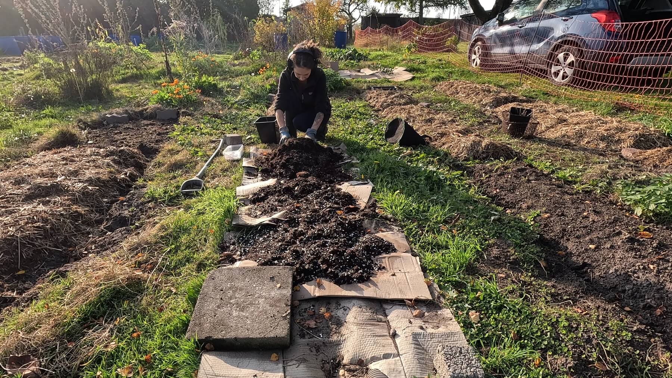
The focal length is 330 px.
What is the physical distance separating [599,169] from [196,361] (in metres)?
3.77

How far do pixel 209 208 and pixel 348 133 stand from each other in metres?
2.41

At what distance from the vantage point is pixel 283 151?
12.0ft

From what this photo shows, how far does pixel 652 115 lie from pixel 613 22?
166 centimetres

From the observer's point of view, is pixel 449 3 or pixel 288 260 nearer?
pixel 288 260

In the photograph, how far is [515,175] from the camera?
10.9 ft

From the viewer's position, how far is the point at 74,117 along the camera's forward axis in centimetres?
567

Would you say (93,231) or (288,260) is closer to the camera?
(288,260)

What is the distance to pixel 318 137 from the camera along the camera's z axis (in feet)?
14.4

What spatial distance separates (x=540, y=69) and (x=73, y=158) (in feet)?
26.9

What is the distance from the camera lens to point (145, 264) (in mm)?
2361

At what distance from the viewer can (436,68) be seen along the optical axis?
9688 millimetres

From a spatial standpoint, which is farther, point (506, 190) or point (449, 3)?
point (449, 3)

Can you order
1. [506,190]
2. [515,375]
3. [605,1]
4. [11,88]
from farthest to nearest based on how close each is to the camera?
[11,88]
[605,1]
[506,190]
[515,375]

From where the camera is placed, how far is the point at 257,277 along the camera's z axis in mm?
2049

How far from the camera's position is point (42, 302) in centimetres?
206

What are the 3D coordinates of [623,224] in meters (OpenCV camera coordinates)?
(2.15, 0.27, 2.48)

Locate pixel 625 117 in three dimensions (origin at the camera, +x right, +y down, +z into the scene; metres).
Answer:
(4.21, -1.04, 4.83)

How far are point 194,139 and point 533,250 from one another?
4.33 metres

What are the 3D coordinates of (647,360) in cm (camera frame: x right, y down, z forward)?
(151, 83, 161)

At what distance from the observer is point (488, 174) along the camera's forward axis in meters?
3.39

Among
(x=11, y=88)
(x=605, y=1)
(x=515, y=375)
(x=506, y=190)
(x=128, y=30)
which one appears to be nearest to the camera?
(x=515, y=375)

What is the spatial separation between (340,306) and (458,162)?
2.38 meters
